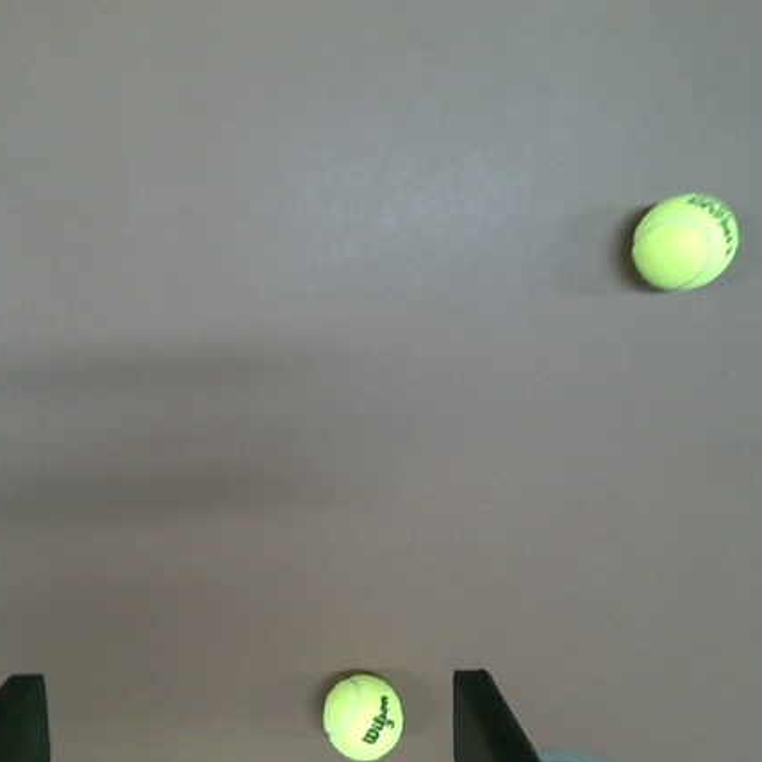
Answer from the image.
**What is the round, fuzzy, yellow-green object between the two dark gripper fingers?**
A tennis ball

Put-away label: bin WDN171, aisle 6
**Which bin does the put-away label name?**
WDN171

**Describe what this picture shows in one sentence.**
Two yellow-green tennis balls rest on a plain grey surface, one at the upper right and one at the bottom between two dark gripper fingers.

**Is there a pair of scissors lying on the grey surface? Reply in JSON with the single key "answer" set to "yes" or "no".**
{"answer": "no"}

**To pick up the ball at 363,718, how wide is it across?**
69 millimetres

